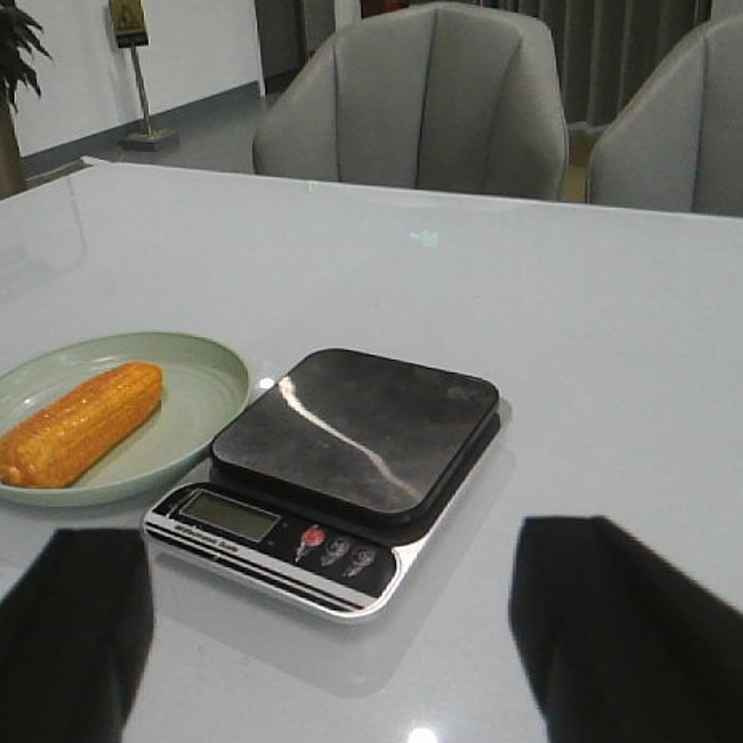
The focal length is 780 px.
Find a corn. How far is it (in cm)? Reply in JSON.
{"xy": [50, 448], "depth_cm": 46.5}
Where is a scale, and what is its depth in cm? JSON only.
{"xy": [315, 502], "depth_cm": 41.2}
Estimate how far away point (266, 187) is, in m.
1.03
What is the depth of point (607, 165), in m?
1.02
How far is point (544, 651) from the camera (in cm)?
9.7
